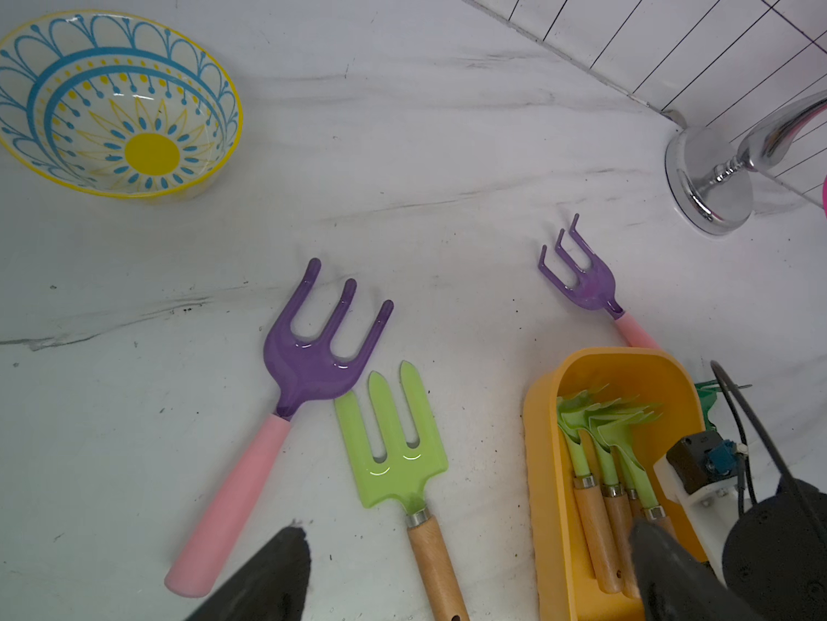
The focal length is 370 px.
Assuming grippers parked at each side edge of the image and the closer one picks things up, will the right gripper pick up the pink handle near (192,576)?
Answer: No
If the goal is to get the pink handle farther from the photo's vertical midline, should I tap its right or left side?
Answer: Right
